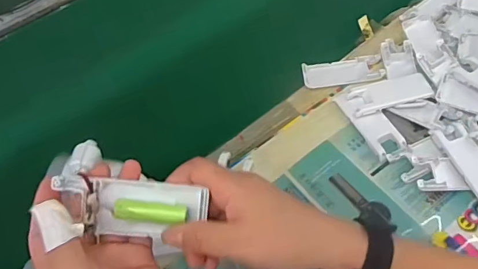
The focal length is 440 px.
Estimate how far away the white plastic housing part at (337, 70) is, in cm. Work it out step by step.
Edge pixels: (303, 79), (384, 69)
Actual span ≈ 10.8 cm
Apparent span = √((384 − 303)² + (79 − 69)²) = 82 px
Depth = focal length × actual span ÷ apparent span = 440 × 10.8 ÷ 82 = 58.0 cm
